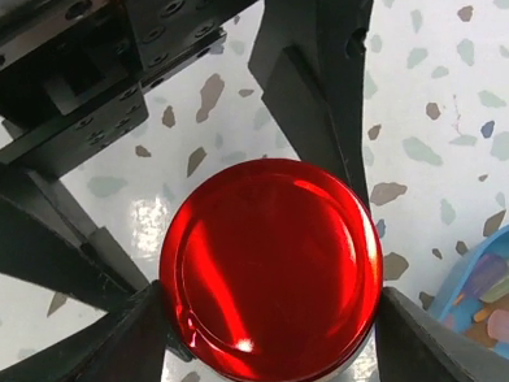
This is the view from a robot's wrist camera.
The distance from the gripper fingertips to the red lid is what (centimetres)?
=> 1.4 centimeters.
